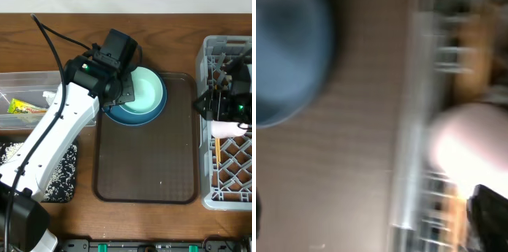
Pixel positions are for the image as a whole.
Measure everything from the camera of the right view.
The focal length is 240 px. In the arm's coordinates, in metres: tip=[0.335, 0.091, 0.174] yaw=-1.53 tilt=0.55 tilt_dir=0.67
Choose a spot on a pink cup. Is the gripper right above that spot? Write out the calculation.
Pink cup: pixel (502, 153)
Where the gripper would land: (417, 152)
Gap right in the image: about 0.065 m
Gap up in the image: about 0.014 m
Image right, in the arm's axes = (cos(yaw), sin(yaw)) = (cos(-1.53), sin(-1.53)) = (0.041, -0.999)
Image up, in the arm's axes = (-sin(yaw), cos(yaw)) = (0.999, 0.041)
Move = gap right * image right + gap up * image up = 0.065 * (0.041, -0.999) + 0.014 * (0.999, 0.041) = (0.017, -0.064) m
New position = tip + move = (0.335, 0.091) + (0.017, -0.064) = (0.352, 0.027) m
Distance to move = sqrt(0.017^2 + (-0.064)^2) = 0.066 m
Lined up (within 0.02 m)? 0.066 >= 0.02, so no
